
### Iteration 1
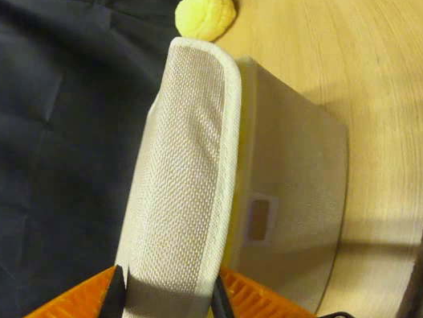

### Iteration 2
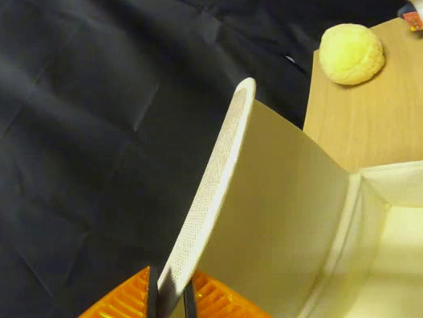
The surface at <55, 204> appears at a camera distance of 64 centimetres.
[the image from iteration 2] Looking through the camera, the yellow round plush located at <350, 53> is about 48 centimetres away.
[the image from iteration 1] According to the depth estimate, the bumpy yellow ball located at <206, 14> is 52 centimetres from the camera.
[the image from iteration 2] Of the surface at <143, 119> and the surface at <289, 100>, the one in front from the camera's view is the surface at <143, 119>.
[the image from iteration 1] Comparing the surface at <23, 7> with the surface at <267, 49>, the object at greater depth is the surface at <23, 7>.
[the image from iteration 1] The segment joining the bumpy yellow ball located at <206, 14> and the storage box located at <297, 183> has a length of 51 centimetres.
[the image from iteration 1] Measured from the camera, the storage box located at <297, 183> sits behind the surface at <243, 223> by 4 centimetres.
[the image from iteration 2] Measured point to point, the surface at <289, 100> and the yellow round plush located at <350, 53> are 61 centimetres apart.
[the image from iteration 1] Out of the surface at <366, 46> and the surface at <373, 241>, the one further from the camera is the surface at <366, 46>.
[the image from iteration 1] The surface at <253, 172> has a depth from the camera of 17 centimetres.
